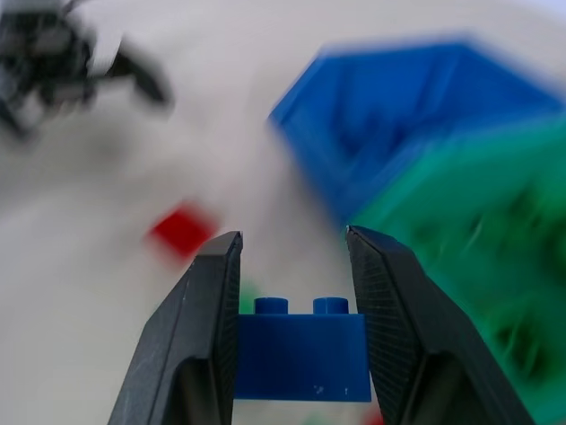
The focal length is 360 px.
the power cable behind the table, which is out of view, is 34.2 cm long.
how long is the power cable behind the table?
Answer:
the power cable is 34.2 cm long.
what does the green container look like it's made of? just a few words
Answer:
probably plastic
Could you tell me how far apart the point at [263, 312] and the point at [92, 92] really are? Reply in plain English.
Answer:
Roughly 236 millimetres in a straight line.
I'd like the distance from the camera to the point at [92, 92]. Reply in plain English.
Answer:
Maybe 251 millimetres.
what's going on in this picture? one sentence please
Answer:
a black gripper is holding a blue toy brick over a pale surface, with a blue bin, a green bin and a few blurry coloured pieces around it.
Where along the depth axis is the point at [171, 319], counting from the camera? Reply in plain English.
Answer:
Depth: 65 millimetres.
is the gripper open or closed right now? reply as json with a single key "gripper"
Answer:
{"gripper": "closed"}
what is distance between the point at [171, 319] and the blue brick at [300, 351]
Reply in plain English.
Answer:
About 34 millimetres.
